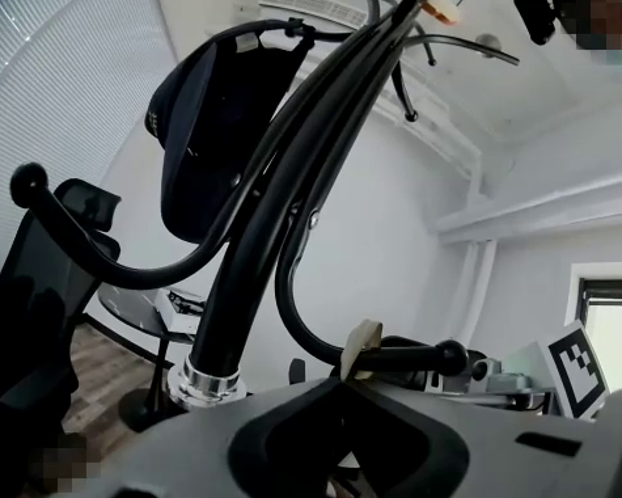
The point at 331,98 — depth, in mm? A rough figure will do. 132
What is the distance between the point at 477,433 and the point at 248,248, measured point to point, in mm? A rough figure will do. 127
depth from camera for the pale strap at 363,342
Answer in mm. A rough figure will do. 103
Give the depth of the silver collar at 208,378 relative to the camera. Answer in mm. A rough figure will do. 96
